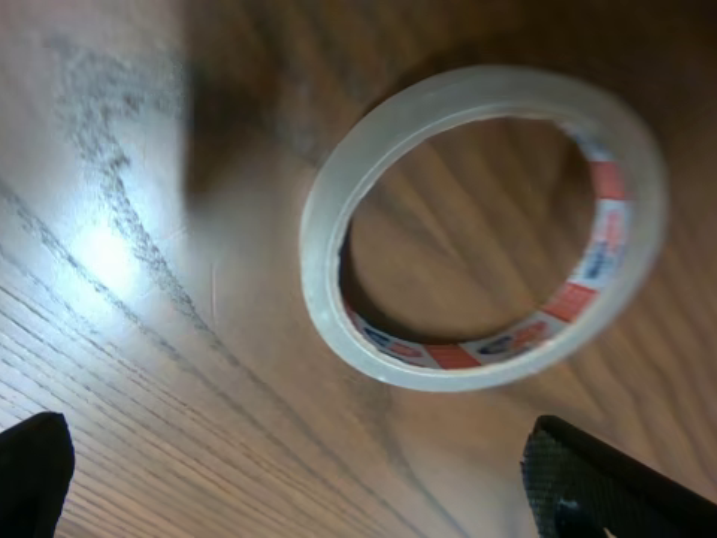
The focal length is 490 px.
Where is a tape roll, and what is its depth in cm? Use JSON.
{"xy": [474, 94], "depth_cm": 10.6}
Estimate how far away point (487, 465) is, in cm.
18.8
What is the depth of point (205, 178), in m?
0.125
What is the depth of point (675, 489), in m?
0.065
